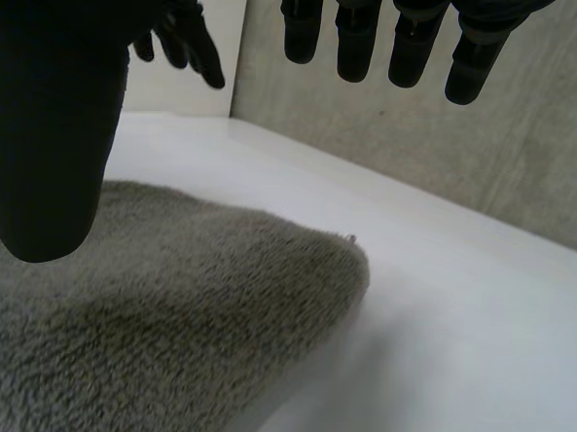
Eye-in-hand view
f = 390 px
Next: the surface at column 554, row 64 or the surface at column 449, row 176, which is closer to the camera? The surface at column 554, row 64
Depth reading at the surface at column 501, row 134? 544 millimeters
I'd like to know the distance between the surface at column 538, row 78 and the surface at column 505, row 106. 49 millimeters
